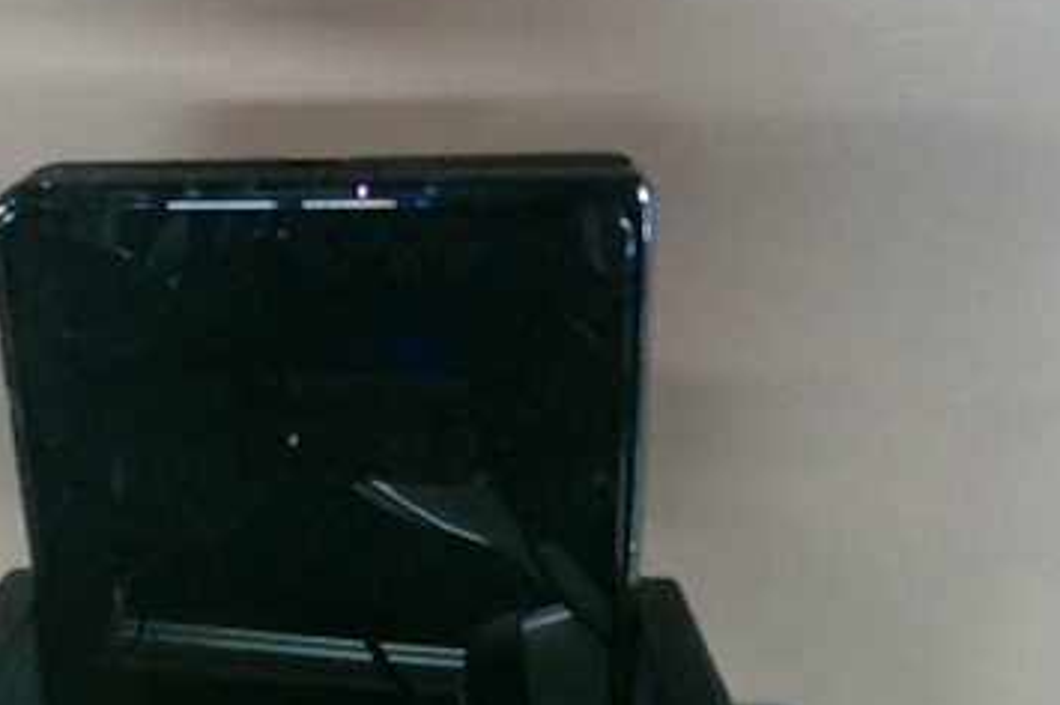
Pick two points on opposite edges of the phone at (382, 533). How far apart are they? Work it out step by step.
True span ≈ 6.9 cm
Endpoints: (31, 533), (634, 533)
Span in the image = 634 − 31 = 603 px
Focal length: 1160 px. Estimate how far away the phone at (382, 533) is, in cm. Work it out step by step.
Distance = focal length × true span ÷ span in the image = 1160 × 6.9 ÷ 603 = 13.3 cm
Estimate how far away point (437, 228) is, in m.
0.12
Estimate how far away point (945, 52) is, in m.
0.18
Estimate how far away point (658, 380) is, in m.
0.20
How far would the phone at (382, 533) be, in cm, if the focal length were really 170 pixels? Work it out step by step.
Distance = focal length × true span ÷ span in the image = 170 × 6.9 ÷ 603 = 1.9 cm
